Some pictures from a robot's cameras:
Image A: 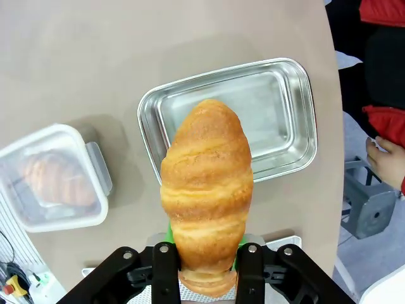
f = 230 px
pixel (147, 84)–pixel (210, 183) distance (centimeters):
21.0
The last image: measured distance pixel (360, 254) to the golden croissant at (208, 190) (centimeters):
216.2
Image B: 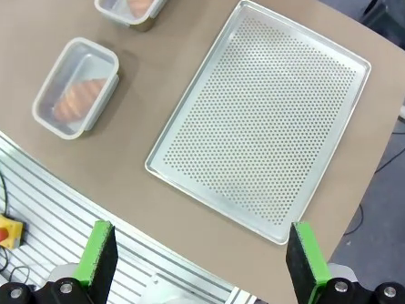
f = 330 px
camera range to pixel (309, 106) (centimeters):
61.6
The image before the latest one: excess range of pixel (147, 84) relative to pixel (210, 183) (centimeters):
16.9
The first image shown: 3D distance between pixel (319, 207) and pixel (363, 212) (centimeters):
82.5
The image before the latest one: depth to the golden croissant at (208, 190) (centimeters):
10.2
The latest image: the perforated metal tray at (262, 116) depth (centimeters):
62.3
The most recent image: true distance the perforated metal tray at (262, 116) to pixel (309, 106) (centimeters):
9.5
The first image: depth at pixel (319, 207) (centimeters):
33.0
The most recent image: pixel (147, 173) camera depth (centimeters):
63.4
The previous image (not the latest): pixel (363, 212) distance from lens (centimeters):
88.9
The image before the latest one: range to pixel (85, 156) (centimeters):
23.2
